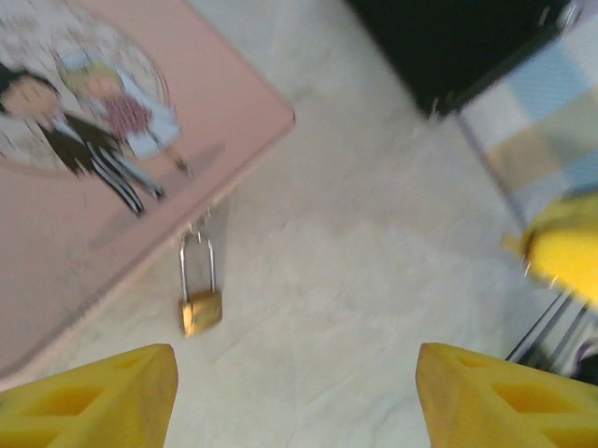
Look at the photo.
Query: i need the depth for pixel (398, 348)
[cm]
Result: 35.2 cm.
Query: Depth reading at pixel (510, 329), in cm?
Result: The camera is 46.3 cm from pixel (510, 329).
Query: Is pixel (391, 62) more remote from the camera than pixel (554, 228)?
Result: yep
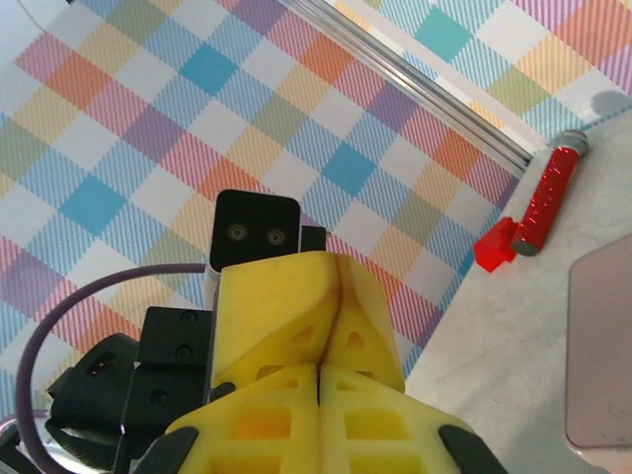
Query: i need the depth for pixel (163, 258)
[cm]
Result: 71.8 cm.
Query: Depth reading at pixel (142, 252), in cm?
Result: The camera is 71.4 cm from pixel (142, 252).
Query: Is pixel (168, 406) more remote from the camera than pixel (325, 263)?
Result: yep
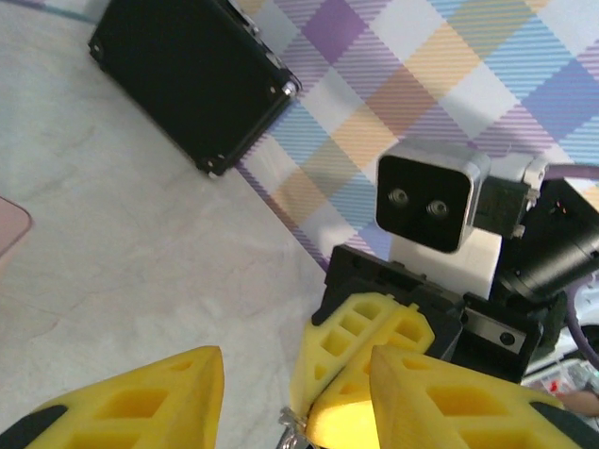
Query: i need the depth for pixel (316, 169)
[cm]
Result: 73.5 cm.
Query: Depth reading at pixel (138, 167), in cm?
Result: The camera is 52.0 cm from pixel (138, 167).
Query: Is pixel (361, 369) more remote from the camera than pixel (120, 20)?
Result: nope
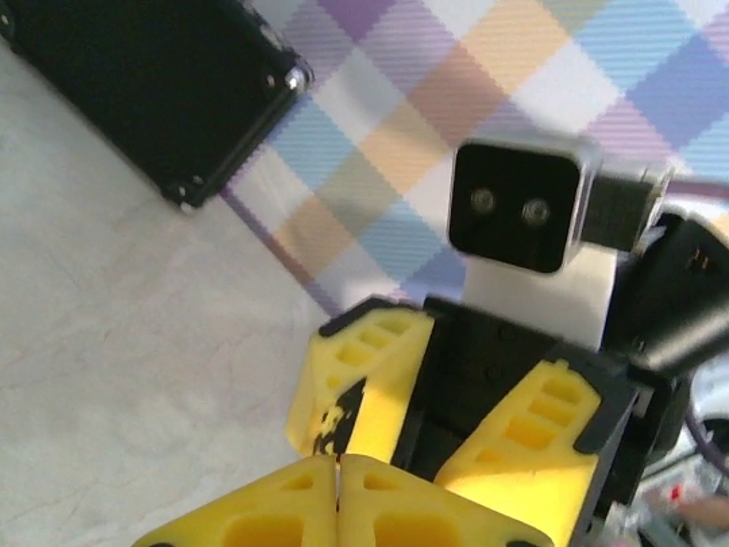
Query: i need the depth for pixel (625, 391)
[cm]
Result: 14.6 cm.
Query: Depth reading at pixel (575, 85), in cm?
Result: The camera is 61.5 cm from pixel (575, 85).
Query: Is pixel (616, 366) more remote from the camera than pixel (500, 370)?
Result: nope
